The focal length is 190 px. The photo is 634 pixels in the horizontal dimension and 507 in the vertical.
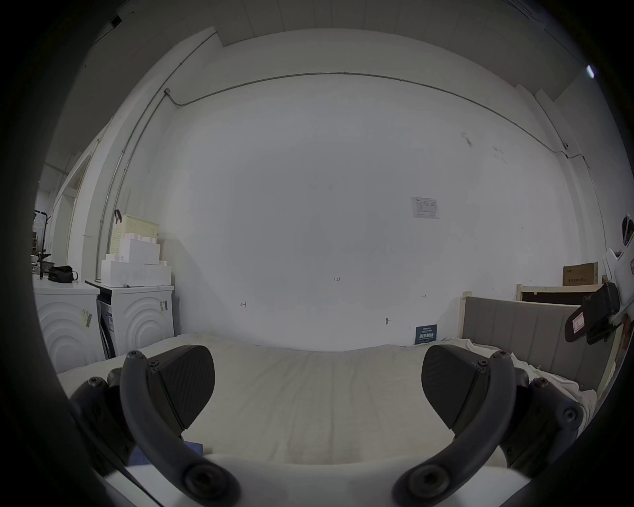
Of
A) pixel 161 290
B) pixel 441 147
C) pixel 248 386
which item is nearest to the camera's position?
pixel 248 386

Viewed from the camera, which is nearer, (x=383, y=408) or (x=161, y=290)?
(x=383, y=408)

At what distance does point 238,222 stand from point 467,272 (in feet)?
5.837

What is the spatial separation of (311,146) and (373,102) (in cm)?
84.3

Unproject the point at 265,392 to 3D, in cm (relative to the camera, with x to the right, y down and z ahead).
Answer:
(-20.1, 53.8, 58.2)

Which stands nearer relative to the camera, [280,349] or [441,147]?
[280,349]

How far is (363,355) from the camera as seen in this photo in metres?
0.978

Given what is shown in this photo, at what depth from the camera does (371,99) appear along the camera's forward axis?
135.8 cm

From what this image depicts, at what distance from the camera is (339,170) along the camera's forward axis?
1.283m

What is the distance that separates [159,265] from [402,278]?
5.728 feet

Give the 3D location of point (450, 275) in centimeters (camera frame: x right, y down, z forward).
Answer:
(97.7, 15.6, 114.2)

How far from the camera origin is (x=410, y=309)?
3.736ft

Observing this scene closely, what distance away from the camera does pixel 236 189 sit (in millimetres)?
1323

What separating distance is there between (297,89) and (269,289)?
76.39 inches

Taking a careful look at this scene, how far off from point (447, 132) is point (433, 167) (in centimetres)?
55.6

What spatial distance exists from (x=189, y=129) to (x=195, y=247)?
1451mm

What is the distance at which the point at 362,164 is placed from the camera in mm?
1279

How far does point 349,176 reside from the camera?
4.177 feet

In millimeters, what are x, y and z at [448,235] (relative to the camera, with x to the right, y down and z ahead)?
(986, -142, 1177)

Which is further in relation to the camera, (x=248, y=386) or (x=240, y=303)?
(x=240, y=303)

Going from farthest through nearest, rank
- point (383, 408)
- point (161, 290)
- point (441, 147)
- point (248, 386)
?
point (441, 147) → point (161, 290) → point (248, 386) → point (383, 408)

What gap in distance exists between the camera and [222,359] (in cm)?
81.0

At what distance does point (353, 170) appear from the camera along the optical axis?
1277mm
